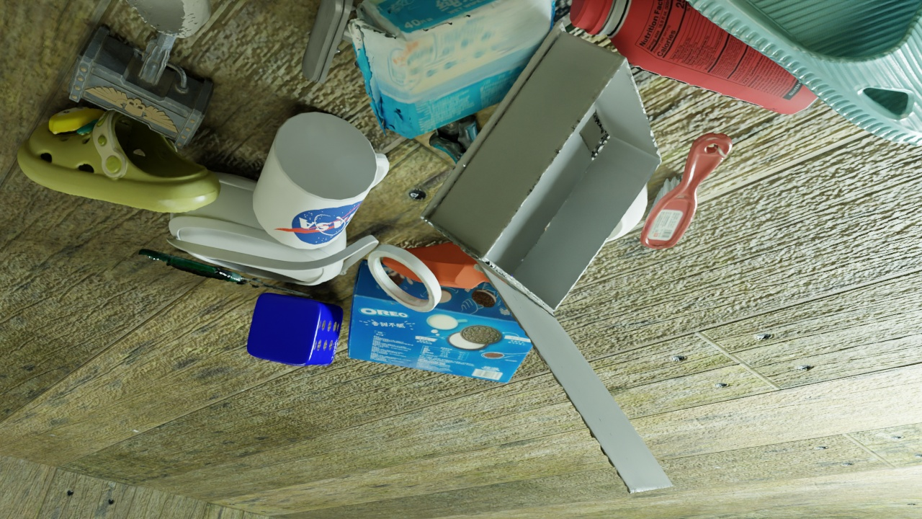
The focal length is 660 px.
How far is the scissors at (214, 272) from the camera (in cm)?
81.0
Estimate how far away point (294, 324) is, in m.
0.797
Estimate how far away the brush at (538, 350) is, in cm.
67.3
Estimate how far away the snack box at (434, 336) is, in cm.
87.6
